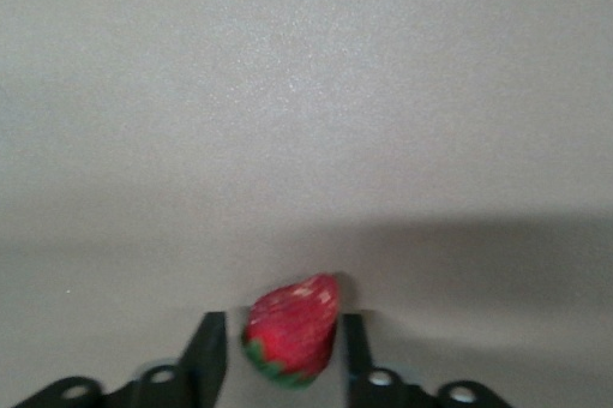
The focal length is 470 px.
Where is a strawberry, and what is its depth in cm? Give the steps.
Location: (287, 337)
Endpoints: (282, 384), (295, 285)
Span in the image = √((295 − 282)² + (384 − 285)²) = 100 px
Real span ≈ 2.9 cm
Depth = focal length × real span / span in the image = 470 × 2.9 / 100 = 13.6 cm
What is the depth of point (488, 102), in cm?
15.4
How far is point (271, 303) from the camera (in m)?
0.142
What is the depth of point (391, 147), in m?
0.160
